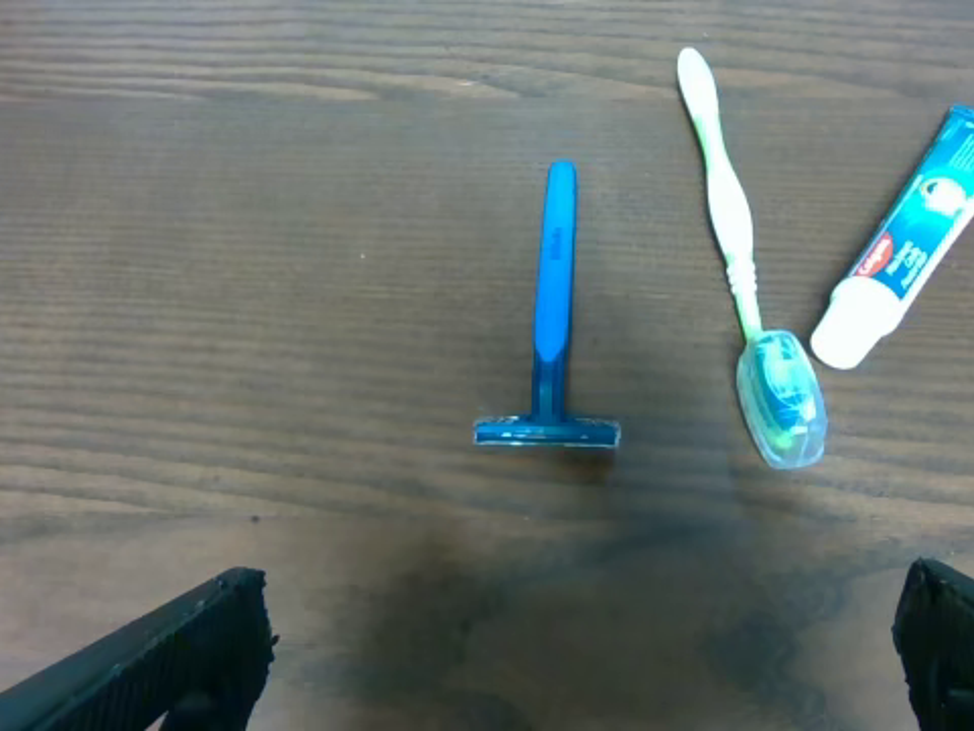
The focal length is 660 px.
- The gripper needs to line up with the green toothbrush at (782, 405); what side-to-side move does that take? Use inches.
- Something like 2.4 in to the right.
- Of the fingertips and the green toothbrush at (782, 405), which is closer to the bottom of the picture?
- The fingertips are closer to the bottom edge than the green toothbrush at (782, 405).
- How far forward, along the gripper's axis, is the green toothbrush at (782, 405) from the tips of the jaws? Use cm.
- Estimated 8.9 cm.
